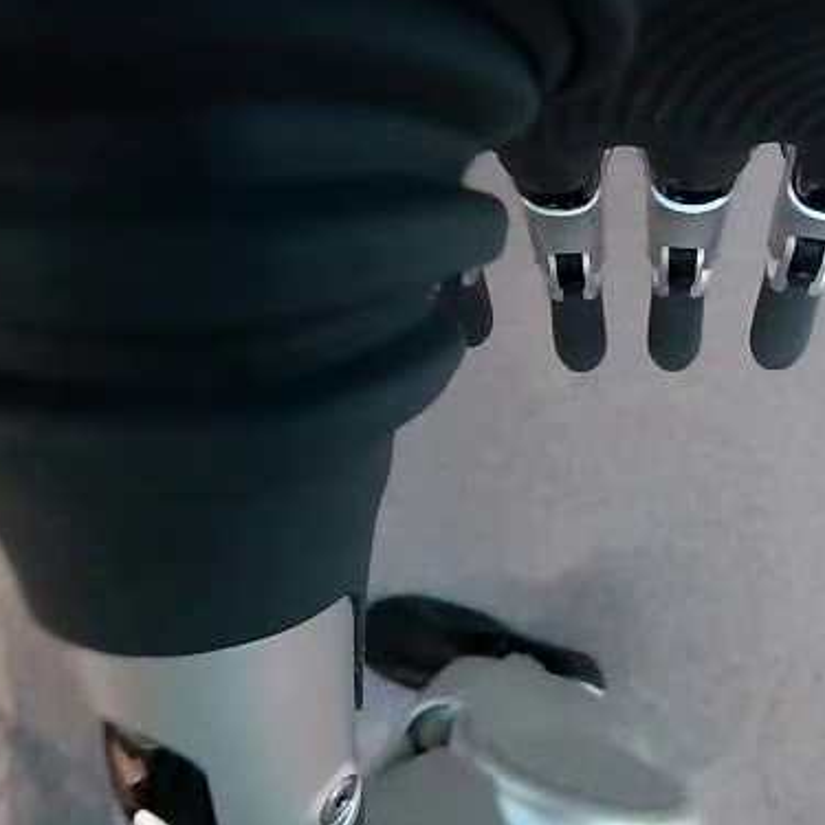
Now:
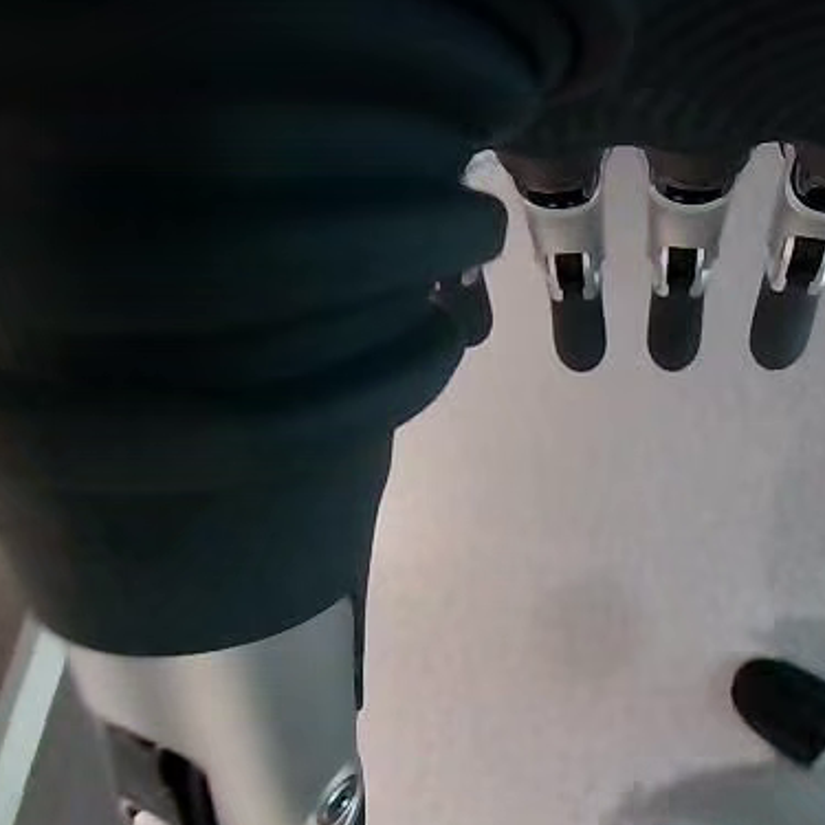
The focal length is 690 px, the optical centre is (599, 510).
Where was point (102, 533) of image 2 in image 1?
on the gripper
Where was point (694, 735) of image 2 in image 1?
hidden
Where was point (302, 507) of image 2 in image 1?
on the gripper
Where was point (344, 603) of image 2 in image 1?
on the gripper
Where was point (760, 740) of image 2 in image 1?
[394, 676]
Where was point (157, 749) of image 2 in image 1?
on the gripper
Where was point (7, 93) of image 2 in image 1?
on the gripper
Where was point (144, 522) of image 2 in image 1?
on the gripper
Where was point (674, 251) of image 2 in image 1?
on the gripper
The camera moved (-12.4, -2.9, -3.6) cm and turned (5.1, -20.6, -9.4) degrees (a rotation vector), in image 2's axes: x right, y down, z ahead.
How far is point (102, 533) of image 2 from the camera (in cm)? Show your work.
In image 1: it moves with the camera, so can't triangulate
Depth ≈ 6.0 cm
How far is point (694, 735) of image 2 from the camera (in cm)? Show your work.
In image 1: hidden, so can't triangulate
Depth ≈ 61.4 cm
